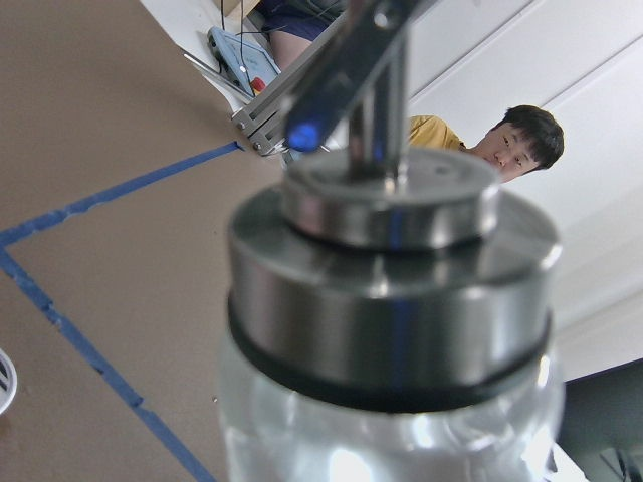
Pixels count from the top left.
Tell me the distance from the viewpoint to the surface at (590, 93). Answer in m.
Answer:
2.173
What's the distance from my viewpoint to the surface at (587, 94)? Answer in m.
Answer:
2.178
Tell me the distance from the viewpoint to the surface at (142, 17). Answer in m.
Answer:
0.584
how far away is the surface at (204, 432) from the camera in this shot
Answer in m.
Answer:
0.313
